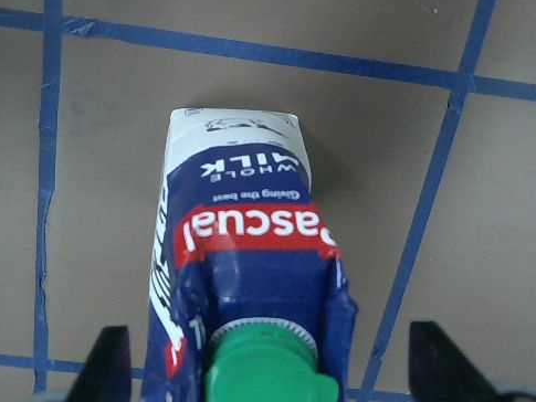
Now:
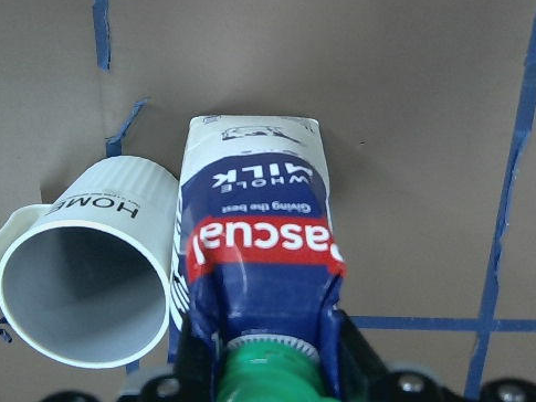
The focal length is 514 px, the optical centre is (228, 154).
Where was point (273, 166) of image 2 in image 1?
moved
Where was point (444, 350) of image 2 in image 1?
[7, 383]
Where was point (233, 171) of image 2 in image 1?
moved
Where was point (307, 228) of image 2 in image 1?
moved
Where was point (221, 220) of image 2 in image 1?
moved
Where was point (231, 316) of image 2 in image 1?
moved
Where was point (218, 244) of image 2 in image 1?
moved
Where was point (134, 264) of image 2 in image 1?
out of view
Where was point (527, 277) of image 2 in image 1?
[73, 324]
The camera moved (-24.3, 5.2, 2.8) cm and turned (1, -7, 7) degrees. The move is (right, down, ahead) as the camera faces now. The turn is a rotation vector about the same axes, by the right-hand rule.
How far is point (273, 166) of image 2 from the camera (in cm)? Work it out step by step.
Match in image 1: it moved, so can't triangulate
Depth by eye ≈ 21.0 cm
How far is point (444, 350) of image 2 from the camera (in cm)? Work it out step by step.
Match in image 1: (7, 383)
Lens distortion: small
Corrected for the turn = (7, 383) rotated by (-1, 7, -7) degrees = (105, 405)
Disparity in x = 105 − 444 = -339 px
Pixels from centre = 105 − 228 = -123 px
Depth = (focal length × move right − pixels from centre × move ahead) ÷ disparity = (514 × (-24.3) − (-123) × 2.8) ÷ (-339) = (-12490.2 − (-344.4)) ÷ (-339) = -12145.8 ÷ (-339) = 35.8 cm
